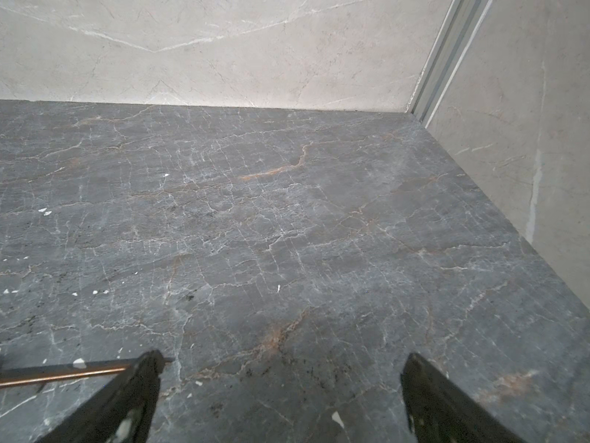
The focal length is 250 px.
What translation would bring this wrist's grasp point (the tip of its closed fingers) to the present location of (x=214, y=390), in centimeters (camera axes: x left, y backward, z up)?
(4.3, -5.4, -4.5)

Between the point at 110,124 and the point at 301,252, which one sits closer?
the point at 301,252

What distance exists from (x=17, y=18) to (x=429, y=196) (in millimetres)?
555

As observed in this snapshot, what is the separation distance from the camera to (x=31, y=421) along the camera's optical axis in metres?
0.126

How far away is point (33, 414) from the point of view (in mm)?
128

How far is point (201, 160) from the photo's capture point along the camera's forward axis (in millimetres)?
286

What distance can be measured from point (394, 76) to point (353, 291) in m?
0.380

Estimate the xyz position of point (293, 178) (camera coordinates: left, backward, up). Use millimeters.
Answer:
(3, -286, 46)

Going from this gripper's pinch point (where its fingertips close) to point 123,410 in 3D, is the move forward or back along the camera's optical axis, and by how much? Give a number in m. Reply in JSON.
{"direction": "back", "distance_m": 0.032}

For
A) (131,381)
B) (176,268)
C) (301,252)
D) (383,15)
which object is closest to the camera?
(131,381)

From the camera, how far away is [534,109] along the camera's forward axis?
0.312 meters

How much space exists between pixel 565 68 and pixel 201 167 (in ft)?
1.351

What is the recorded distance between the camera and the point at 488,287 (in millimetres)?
225

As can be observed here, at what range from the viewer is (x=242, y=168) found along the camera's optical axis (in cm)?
28.6

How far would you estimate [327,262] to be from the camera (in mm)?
218

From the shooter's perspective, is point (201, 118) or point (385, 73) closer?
point (201, 118)

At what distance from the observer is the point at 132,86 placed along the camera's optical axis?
14.40 inches

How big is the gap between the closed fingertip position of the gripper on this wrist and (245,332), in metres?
0.086

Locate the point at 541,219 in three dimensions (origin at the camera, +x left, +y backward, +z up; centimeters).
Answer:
(-29.3, -31.1, 0.3)

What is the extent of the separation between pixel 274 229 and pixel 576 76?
352mm

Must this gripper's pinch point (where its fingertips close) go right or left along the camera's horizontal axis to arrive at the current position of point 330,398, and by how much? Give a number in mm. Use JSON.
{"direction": "right", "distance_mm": 28}

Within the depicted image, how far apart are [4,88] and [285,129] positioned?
1.338 ft

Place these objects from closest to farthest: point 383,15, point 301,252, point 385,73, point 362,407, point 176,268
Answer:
point 362,407
point 176,268
point 301,252
point 383,15
point 385,73

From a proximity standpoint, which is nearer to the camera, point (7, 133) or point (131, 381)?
point (131, 381)

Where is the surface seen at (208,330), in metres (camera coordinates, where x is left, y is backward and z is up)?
(0.060, -0.169, -0.071)

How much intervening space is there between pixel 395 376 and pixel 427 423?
0.315 ft

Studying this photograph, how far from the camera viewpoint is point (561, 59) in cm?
28.7
